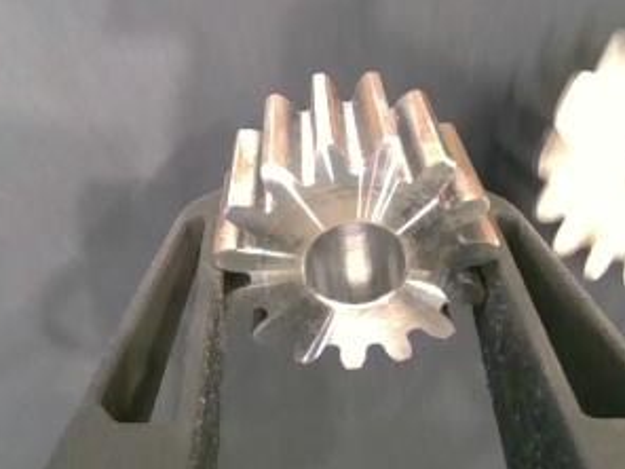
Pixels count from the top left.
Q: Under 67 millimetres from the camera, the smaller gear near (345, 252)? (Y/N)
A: N.
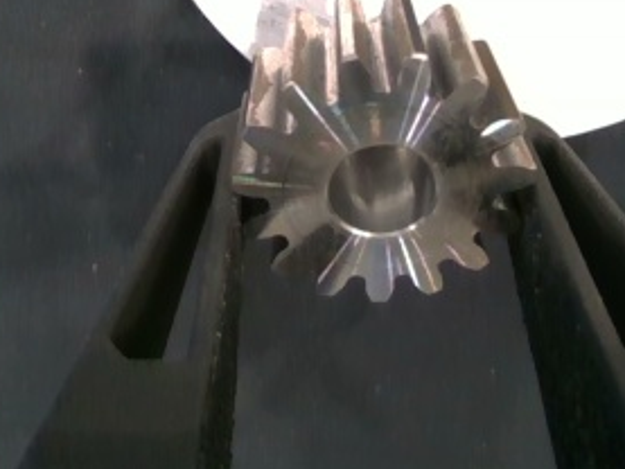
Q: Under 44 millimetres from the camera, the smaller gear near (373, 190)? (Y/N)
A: N.
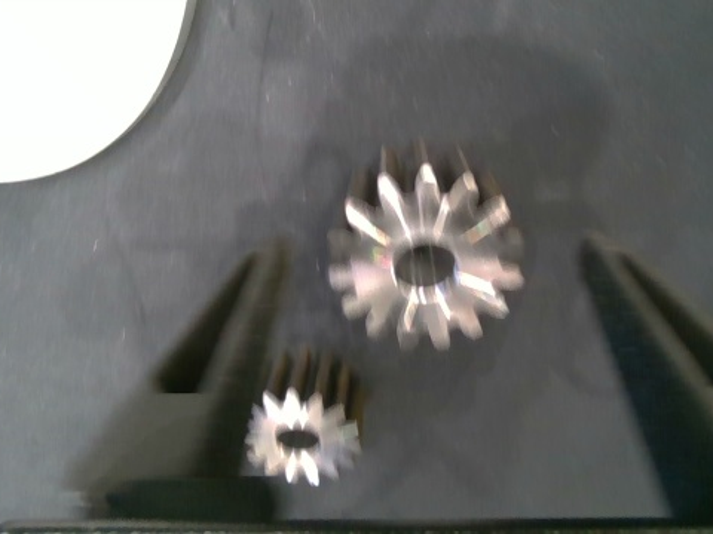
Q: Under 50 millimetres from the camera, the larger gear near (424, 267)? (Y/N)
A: N.
